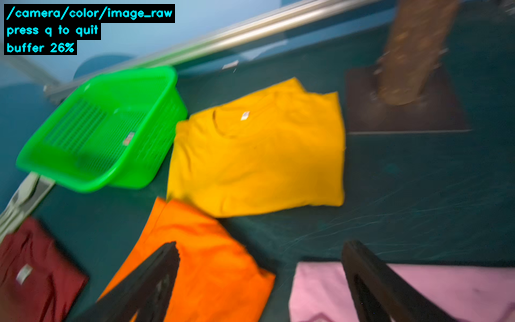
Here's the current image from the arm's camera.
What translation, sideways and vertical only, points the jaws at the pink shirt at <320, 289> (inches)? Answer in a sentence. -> 2.9 inches to the right and 5.3 inches down should do it.
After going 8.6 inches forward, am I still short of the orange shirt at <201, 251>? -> no
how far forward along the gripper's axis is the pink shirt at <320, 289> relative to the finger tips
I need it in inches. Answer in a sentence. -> That'd be 2.4 inches.
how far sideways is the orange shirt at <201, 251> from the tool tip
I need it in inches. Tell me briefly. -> Should be 3.2 inches to the left.
